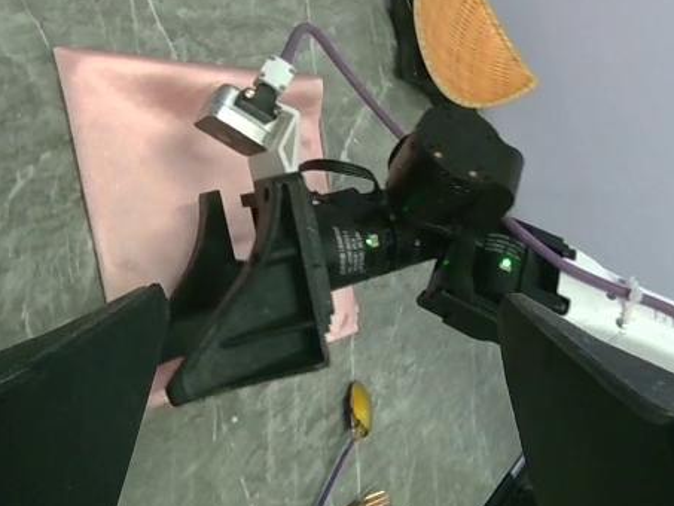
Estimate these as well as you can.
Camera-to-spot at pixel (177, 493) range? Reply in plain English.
Relative to the camera, the spot at pixel (177, 493) sits at a depth of 40.5 cm.
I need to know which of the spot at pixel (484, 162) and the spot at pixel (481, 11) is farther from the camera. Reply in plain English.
In this photo, of the spot at pixel (484, 162) and the spot at pixel (481, 11), the more distant one is the spot at pixel (481, 11).
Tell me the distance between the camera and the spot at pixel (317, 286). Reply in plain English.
The camera is separated from the spot at pixel (317, 286) by 30.2 cm.
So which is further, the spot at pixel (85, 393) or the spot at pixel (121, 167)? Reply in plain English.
Given the spot at pixel (85, 393) and the spot at pixel (121, 167), the farther one from the lens is the spot at pixel (121, 167).
